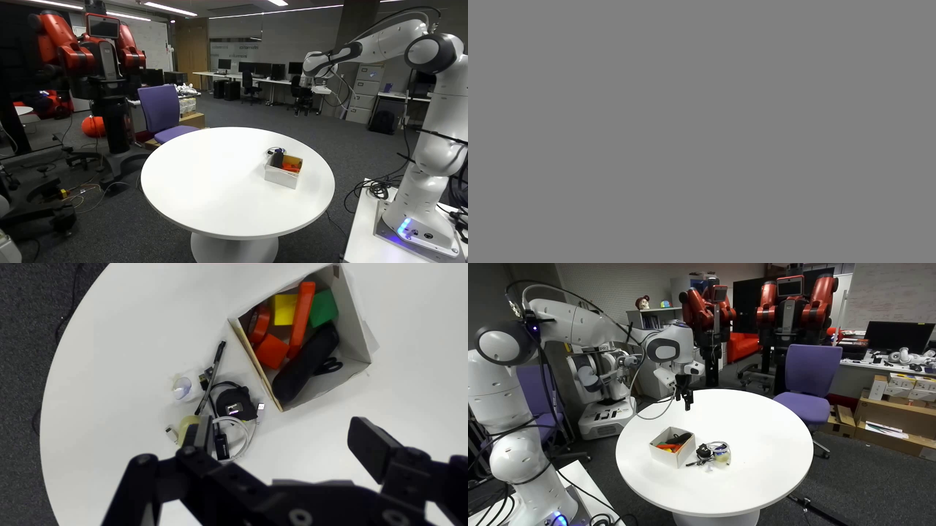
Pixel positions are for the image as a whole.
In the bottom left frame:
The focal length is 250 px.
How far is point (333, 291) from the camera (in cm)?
41.9
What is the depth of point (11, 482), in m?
1.308
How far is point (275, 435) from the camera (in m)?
0.548
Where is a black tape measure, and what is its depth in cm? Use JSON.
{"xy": [225, 400], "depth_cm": 47.9}
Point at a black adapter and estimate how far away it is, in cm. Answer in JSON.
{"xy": [221, 447], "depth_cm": 52.2}
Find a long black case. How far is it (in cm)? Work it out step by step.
Location: (306, 364)
Edges: (296, 354), (316, 370)
Apparent size = √((316 − 296)² + (370 − 354)²) = 26 px
Real size ≈ 4.5 cm
Distance from the camera = focal length × real size ÷ apparent size = 250 × 4.5 ÷ 26 = 43.3 cm
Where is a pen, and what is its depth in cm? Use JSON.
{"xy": [215, 367], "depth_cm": 48.0}
